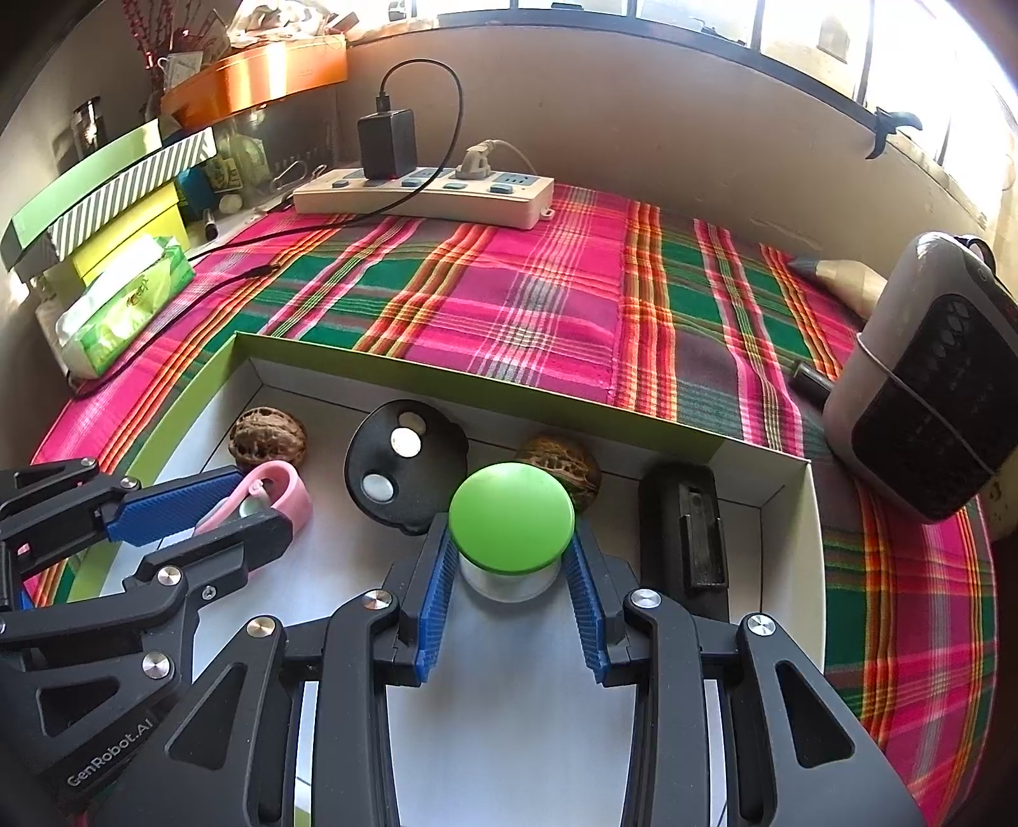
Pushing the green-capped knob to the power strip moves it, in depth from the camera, farther
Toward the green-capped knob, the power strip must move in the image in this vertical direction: down.
